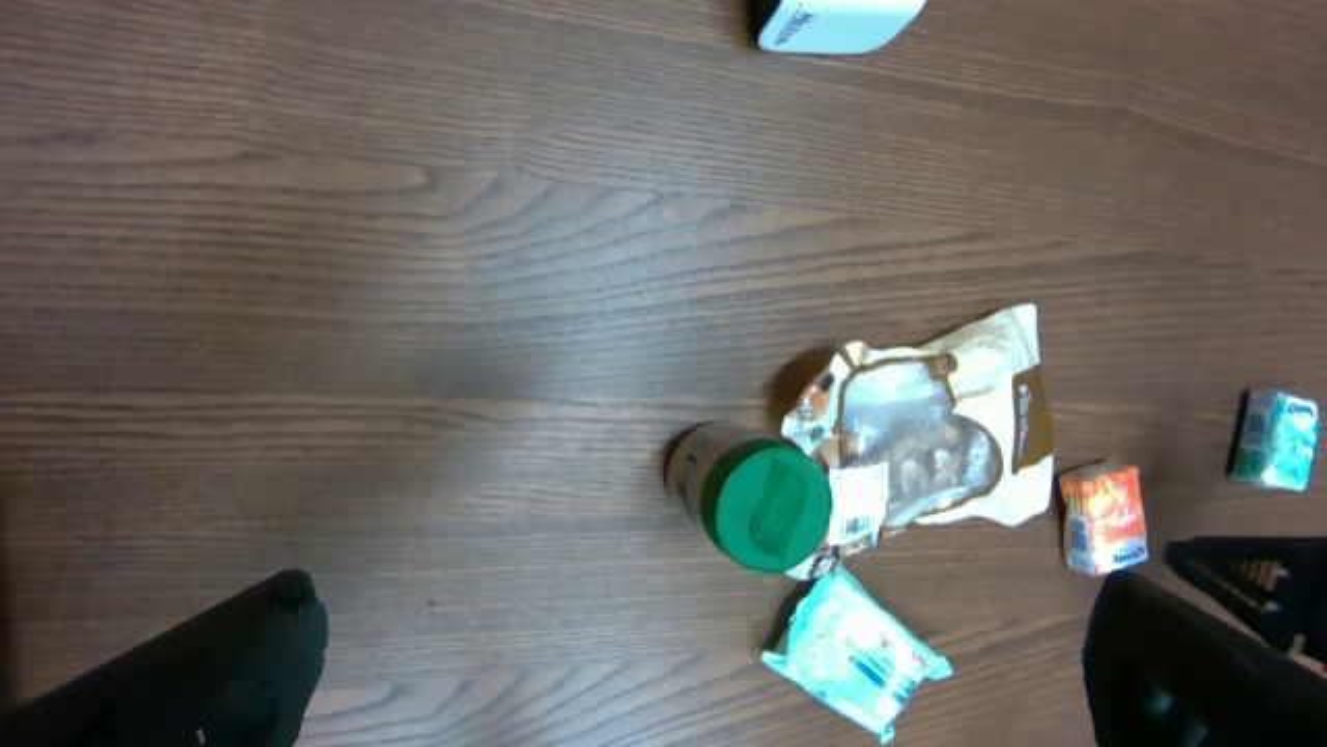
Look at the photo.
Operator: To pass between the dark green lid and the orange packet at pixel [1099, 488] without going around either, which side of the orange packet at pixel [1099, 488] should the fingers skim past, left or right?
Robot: left
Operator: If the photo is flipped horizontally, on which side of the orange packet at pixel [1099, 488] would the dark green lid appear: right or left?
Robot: right
